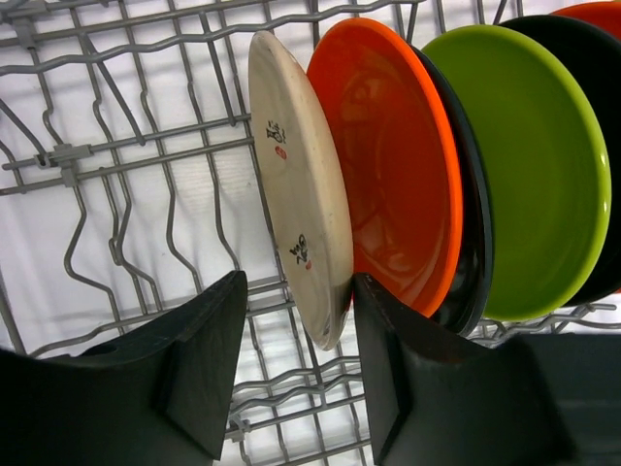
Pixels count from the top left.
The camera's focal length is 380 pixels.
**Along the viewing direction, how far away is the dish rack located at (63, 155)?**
Approximately 23.1 cm.

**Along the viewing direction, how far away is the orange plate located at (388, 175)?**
Approximately 17.1 cm.

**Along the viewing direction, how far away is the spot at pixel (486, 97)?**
Approximately 16.9 cm.

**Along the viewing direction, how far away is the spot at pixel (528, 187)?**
Approximately 16.3 cm.

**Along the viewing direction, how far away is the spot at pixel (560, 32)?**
Approximately 15.6 cm.

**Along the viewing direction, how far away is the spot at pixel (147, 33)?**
Approximately 23.2 cm.

